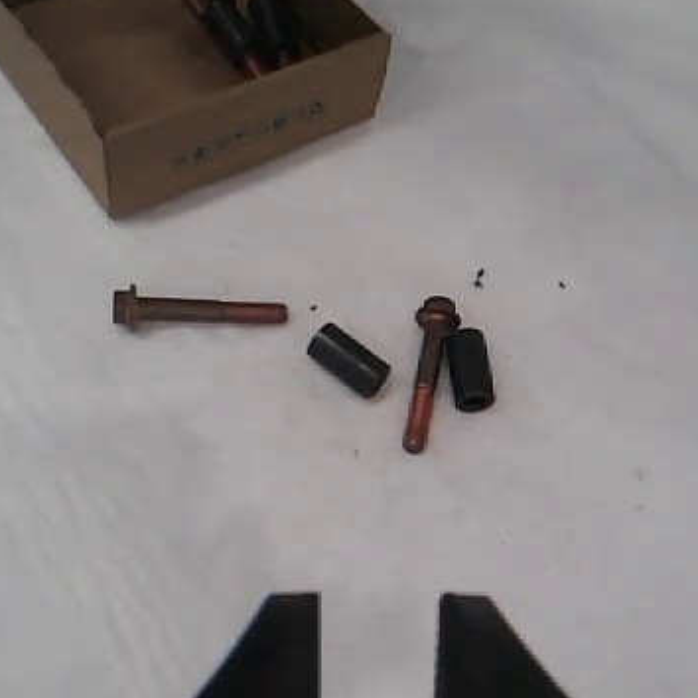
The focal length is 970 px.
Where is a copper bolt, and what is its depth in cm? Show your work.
Location: (131, 310)
Edge pixels: (113, 307), (286, 307)
Size in the image = 286 - 113 = 173 px
Actual size: about 7.5 cm
Depth = focal length * actual size / size in the image = 970 * 7.5 / 173 = 42.1 cm
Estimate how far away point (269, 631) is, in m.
0.103
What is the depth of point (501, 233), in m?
0.495
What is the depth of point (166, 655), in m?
0.358
